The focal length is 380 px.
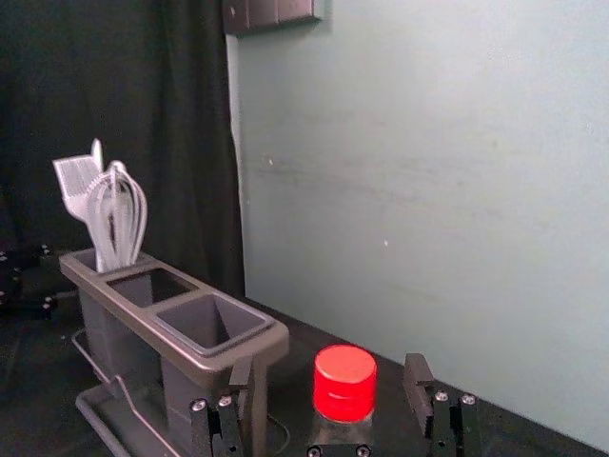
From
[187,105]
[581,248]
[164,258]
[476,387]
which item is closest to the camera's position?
[581,248]

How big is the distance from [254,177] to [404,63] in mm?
464

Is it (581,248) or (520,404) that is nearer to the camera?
(581,248)

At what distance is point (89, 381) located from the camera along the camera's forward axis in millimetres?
410

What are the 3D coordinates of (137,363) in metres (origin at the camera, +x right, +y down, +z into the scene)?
(-0.151, 0.122, 0.338)

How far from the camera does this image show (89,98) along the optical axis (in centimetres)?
77.9

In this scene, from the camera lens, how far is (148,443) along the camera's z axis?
0.33m

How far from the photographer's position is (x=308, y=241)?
903 millimetres

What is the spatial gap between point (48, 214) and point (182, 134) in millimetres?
339

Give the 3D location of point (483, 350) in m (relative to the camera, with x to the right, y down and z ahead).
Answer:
(0.335, 0.226, 0.692)

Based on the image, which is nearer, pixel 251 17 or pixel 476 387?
pixel 476 387

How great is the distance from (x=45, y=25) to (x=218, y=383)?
82.9 centimetres

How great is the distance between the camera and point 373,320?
2.742ft

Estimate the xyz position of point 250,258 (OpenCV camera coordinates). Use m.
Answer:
(-0.149, 0.082, 1.052)

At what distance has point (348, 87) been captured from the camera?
29.28 inches

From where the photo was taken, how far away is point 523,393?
0.66 metres

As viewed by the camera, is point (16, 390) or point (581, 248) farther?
point (581, 248)

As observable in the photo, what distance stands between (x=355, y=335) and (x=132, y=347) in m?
0.63

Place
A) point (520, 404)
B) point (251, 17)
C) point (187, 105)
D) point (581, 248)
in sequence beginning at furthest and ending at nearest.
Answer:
point (187, 105) > point (251, 17) > point (520, 404) > point (581, 248)

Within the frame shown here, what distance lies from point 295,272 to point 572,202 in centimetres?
60.1

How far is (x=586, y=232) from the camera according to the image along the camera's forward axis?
0.55 m

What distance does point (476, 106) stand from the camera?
1.989ft

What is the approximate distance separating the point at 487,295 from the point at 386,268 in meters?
0.20
